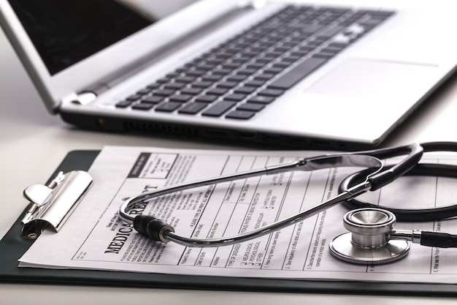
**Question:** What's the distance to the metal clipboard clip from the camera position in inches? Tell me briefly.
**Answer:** About 31.0 in.

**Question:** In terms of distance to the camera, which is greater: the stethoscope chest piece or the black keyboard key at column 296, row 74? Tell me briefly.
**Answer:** The black keyboard key is the farther one.

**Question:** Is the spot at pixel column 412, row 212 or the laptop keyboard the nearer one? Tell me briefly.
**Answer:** The spot at pixel column 412, row 212 is closer to the camera.

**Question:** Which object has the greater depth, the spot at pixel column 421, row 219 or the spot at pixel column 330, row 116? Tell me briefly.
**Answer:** It would be the spot at pixel column 330, row 116.

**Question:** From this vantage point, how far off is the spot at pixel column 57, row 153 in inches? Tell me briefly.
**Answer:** About 35.4 in.

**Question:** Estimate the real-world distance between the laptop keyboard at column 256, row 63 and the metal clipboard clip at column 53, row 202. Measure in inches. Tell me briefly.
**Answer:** They're about 11.3 in apart.

